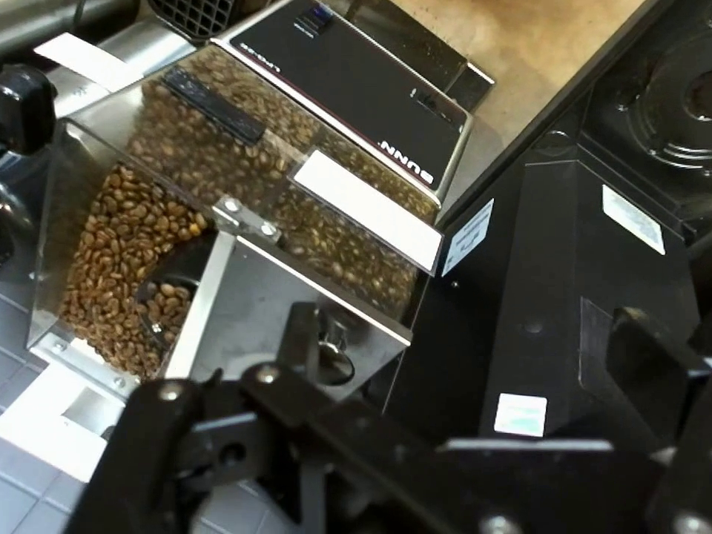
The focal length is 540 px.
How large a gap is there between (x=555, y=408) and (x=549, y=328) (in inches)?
2.72

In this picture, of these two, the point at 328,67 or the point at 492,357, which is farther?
the point at 328,67

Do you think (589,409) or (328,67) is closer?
(589,409)

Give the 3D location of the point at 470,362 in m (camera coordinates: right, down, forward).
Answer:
(0.084, 0.070, 0.399)

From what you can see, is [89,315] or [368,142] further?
[89,315]

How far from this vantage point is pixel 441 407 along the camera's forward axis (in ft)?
1.307

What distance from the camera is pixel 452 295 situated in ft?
1.733

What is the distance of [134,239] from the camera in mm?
383

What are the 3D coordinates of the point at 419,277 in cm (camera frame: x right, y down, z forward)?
(4.1, 0.7, 34.7)

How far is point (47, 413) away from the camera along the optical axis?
56.3cm

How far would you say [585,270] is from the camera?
430mm

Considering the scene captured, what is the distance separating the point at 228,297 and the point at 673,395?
0.776 ft

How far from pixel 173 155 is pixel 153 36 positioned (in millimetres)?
349

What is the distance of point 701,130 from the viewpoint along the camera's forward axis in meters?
0.561

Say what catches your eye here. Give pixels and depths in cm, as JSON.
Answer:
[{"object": "lid", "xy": [246, 312], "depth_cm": 31.6}]

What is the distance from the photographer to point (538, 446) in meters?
0.098

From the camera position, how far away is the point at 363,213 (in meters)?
0.343

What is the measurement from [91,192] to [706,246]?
0.646 m
